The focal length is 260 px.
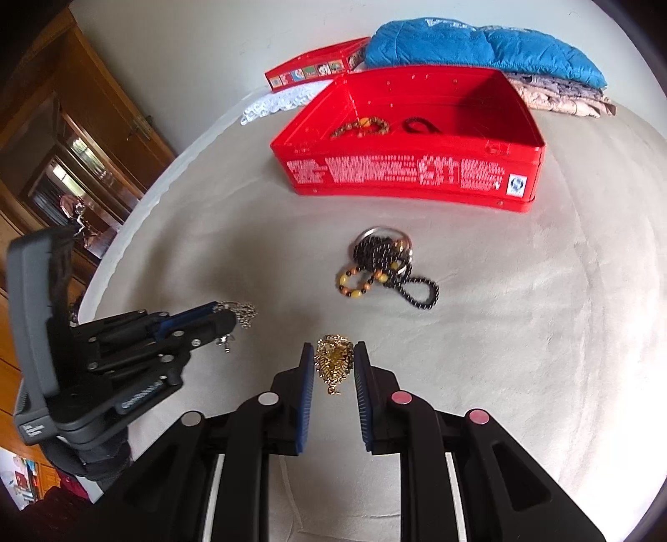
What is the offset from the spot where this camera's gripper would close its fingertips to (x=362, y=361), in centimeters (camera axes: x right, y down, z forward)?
(1.0, -0.6, -3.0)

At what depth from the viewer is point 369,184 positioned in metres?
0.220

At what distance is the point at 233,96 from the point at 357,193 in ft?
3.242

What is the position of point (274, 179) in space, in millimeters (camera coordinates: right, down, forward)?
(-76, -135, 306)

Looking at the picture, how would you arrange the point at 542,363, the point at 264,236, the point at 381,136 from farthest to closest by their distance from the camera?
the point at 264,236 → the point at 381,136 → the point at 542,363

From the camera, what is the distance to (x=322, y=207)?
0.811ft

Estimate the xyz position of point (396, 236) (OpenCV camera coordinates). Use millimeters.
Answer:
(51, -39, 201)

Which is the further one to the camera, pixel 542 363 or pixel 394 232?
pixel 394 232

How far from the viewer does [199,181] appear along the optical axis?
40.7cm

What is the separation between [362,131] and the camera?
0.300 m

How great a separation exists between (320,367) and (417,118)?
333mm

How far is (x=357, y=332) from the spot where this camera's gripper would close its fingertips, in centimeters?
4.7

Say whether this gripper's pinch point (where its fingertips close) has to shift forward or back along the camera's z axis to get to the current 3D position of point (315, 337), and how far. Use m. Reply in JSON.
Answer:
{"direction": "forward", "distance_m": 0.053}

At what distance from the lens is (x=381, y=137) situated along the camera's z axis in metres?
0.171

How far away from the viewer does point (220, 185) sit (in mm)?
361

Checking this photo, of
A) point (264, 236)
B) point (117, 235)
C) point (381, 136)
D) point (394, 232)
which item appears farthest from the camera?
point (117, 235)

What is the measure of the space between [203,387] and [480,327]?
22.4 centimetres

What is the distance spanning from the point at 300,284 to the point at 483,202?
6.76 inches

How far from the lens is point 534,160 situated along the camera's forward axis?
0.126 metres

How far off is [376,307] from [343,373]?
72mm

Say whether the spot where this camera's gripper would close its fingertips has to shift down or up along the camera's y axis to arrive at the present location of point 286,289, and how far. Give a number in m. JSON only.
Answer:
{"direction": "up", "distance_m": 0.032}

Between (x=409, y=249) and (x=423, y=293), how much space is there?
0.035 metres

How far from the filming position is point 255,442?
2.20 inches

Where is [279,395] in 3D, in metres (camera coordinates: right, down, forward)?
(-0.019, 0.038, 0.081)

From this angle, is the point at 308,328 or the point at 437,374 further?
the point at 308,328

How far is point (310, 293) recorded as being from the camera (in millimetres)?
202
